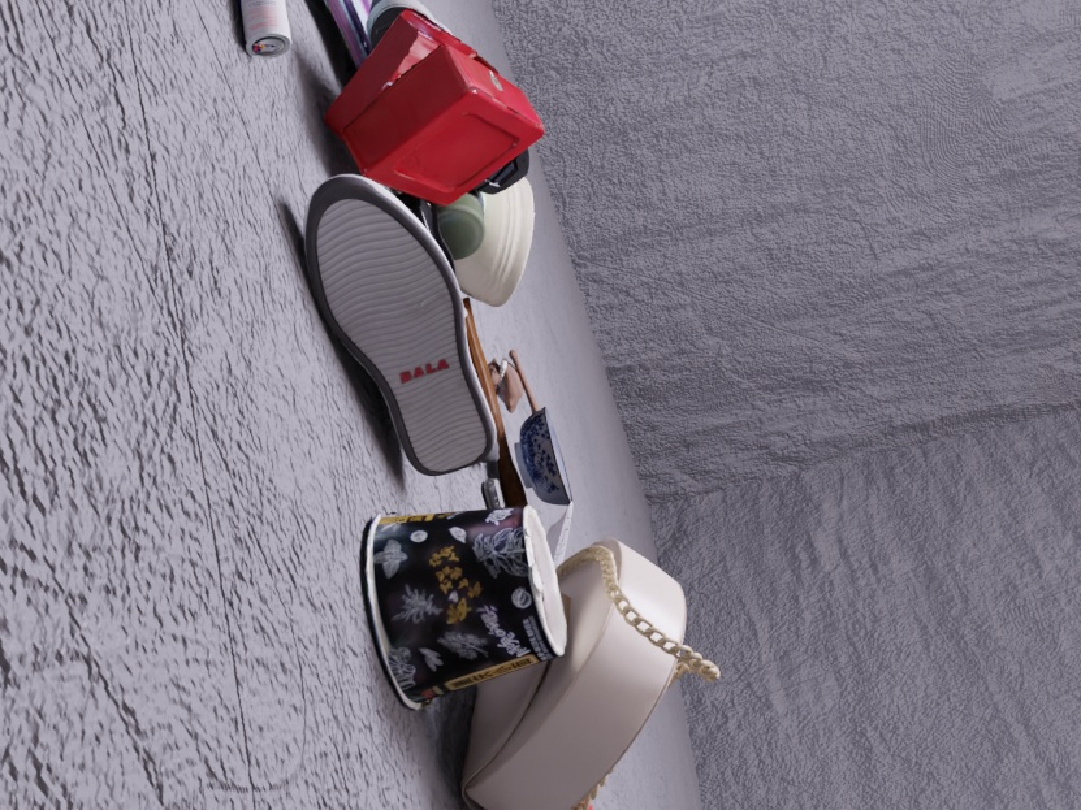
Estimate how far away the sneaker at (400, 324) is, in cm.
91.4
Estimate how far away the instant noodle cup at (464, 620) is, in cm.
82.7
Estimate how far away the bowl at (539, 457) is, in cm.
132.5
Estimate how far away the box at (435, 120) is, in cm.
102.6
